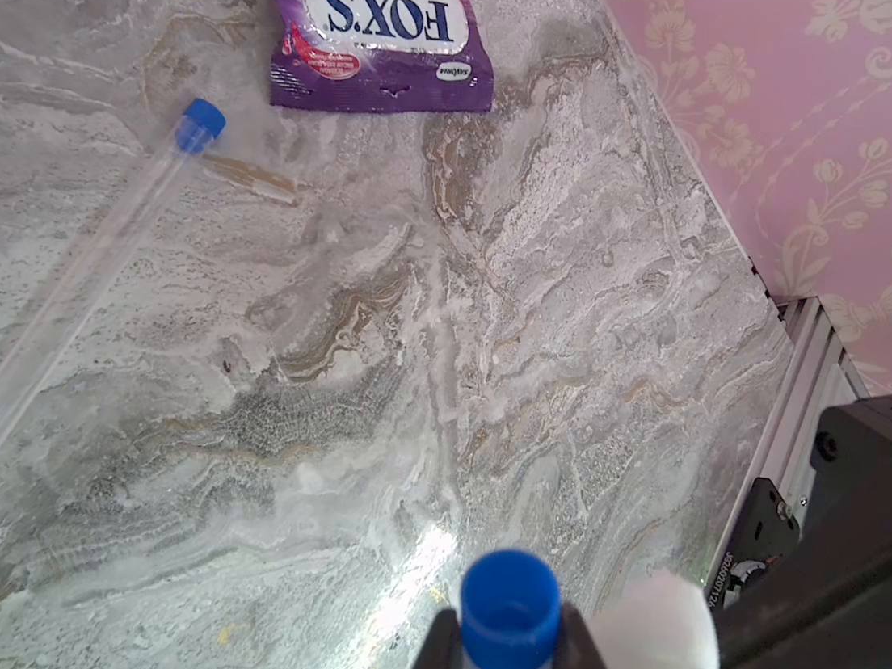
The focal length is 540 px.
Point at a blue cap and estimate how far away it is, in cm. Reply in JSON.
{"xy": [507, 586], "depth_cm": 8.7}
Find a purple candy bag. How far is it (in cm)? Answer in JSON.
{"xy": [382, 47], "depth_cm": 28.7}
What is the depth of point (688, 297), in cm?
45.4
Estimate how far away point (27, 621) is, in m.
0.198
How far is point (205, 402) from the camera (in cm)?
24.1
